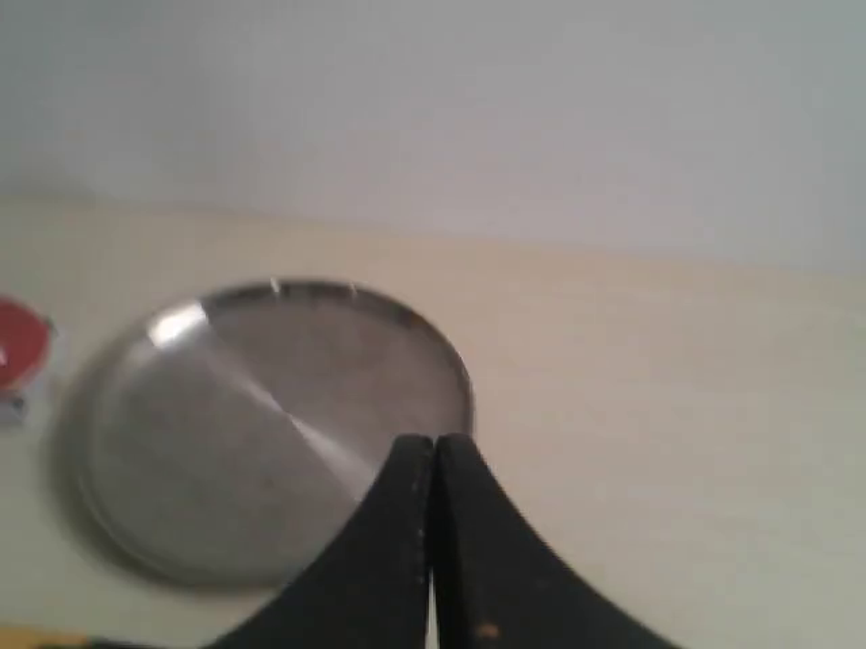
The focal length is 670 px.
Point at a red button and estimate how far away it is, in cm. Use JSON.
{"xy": [25, 334], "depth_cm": 44.1}
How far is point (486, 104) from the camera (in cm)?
50.5
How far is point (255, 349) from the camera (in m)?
0.498
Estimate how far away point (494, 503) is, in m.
0.091
